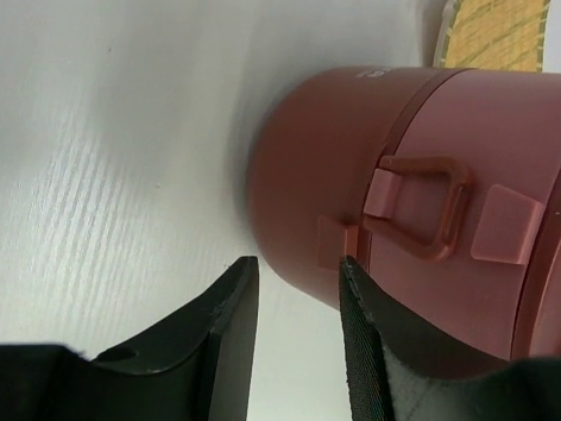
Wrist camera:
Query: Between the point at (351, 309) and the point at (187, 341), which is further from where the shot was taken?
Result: The point at (351, 309) is farther.
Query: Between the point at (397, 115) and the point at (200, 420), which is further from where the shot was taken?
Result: The point at (397, 115) is farther.
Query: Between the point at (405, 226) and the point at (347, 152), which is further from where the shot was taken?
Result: The point at (347, 152) is farther.
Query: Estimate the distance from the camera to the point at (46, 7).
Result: 17.8 cm.
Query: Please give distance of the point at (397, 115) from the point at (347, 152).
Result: It's about 2.7 cm.
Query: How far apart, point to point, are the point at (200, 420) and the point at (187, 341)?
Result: Around 1.9 cm, point to point.
